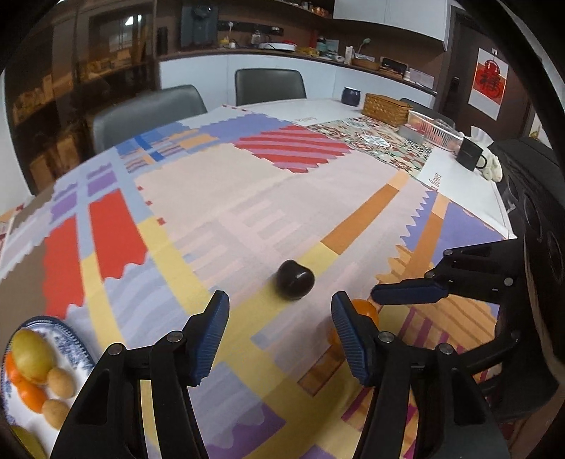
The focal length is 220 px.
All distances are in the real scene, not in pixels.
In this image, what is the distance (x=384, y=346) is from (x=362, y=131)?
59.1 cm

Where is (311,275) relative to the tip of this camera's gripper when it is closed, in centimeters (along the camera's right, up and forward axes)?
(2.4, 0.8, 3.0)

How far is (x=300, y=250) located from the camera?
20.4 centimetres

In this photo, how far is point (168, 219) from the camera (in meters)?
0.22

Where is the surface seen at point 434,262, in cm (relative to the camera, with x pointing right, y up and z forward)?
(18.0, -2.5, 20.6)

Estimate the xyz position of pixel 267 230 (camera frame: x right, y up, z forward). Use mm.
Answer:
(-13, 10, 219)

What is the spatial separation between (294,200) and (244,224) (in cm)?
7.2

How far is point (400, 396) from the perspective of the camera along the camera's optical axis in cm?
4.4

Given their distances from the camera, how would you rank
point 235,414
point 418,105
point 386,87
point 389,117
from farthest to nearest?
point 386,87
point 418,105
point 389,117
point 235,414

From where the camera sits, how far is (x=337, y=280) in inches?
7.23

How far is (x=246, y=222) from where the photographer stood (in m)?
0.22

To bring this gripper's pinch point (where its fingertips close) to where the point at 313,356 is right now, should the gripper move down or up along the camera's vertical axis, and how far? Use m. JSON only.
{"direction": "down", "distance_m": 0.047}

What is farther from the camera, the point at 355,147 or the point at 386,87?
the point at 386,87

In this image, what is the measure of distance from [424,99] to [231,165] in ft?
5.75

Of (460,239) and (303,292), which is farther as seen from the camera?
(460,239)

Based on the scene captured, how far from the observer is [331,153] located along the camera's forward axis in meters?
0.37

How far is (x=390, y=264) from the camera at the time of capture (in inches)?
7.87

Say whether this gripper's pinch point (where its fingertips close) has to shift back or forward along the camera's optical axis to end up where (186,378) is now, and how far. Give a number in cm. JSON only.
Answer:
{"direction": "back", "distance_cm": 7.1}

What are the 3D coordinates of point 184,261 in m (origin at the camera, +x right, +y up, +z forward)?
(-0.087, -0.020, 0.184)

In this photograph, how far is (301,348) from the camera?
141mm

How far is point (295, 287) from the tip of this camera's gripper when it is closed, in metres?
0.03

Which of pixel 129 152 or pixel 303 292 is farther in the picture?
pixel 129 152

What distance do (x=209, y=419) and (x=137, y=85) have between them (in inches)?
54.61

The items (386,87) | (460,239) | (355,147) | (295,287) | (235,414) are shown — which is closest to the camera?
(235,414)

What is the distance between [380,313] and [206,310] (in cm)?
13.9

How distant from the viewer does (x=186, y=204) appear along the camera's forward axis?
24.1cm

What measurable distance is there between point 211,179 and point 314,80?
1.68 meters
